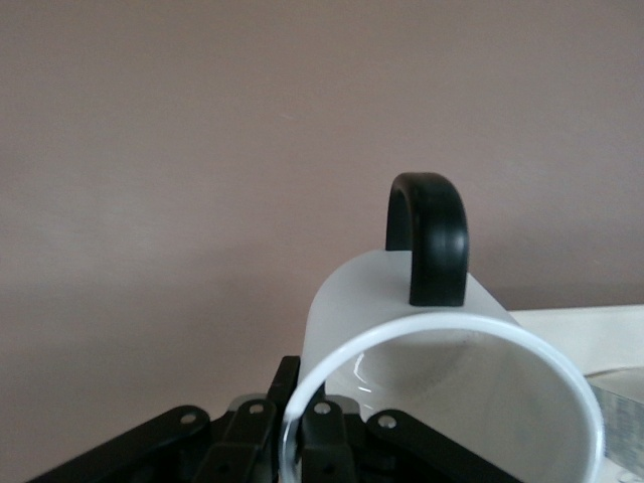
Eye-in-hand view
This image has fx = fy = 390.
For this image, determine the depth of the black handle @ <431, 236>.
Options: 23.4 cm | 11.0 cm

11.0 cm

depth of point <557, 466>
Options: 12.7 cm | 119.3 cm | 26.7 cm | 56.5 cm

12.7 cm

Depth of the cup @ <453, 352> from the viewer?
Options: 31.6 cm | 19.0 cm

19.0 cm

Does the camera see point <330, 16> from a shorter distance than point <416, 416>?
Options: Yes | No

No

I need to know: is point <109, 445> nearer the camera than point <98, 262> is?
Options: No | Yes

Yes

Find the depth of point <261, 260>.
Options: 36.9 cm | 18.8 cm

36.9 cm

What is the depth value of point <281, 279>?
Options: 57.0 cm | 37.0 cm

37.0 cm

